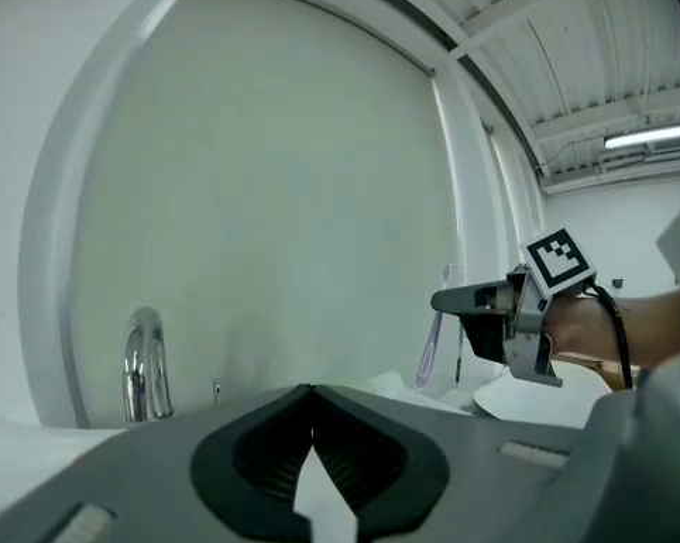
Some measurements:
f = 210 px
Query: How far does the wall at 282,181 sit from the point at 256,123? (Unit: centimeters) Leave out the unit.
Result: 18
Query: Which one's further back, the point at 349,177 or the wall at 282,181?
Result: point at 349,177
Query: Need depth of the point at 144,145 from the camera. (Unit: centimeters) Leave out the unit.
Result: 32
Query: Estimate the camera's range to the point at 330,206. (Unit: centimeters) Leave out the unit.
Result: 60
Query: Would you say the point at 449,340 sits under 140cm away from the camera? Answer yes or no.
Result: yes
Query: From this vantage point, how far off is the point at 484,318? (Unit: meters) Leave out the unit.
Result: 0.24
